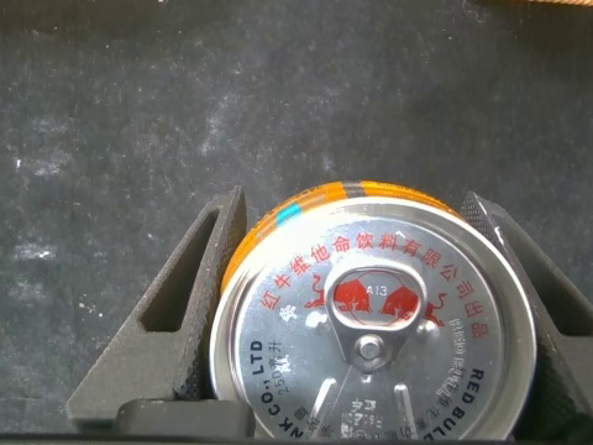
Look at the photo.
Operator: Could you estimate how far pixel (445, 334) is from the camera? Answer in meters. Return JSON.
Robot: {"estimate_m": 0.076}
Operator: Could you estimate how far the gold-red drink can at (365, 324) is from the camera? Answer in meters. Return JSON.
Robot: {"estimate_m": 0.076}
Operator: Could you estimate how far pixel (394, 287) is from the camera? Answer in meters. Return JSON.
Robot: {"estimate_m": 0.075}
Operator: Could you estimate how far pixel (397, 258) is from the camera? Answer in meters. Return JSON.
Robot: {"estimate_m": 0.075}
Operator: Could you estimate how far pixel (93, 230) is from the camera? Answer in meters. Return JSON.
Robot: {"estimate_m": 0.163}
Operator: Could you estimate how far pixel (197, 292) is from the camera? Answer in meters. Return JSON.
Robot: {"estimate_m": 0.091}
